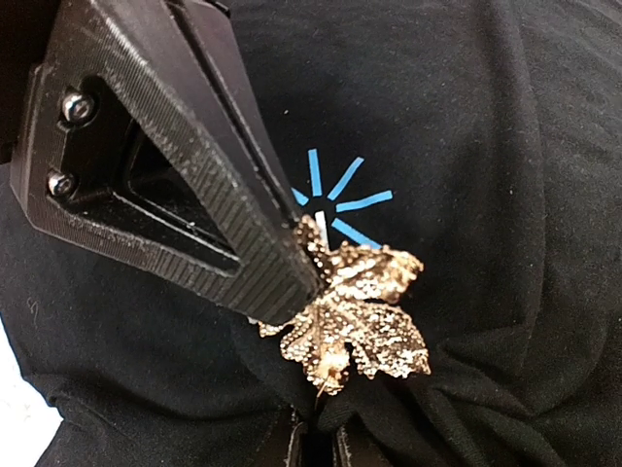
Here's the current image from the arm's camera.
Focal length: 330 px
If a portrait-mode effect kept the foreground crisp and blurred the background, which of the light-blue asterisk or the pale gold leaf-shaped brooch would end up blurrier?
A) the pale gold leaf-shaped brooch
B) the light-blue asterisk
B
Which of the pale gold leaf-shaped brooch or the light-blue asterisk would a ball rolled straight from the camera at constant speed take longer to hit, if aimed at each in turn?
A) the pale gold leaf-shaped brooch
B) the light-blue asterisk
B
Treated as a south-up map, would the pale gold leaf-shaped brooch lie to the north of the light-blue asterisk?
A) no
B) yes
B
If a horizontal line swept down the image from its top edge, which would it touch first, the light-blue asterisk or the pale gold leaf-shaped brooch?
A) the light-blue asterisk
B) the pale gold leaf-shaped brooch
A
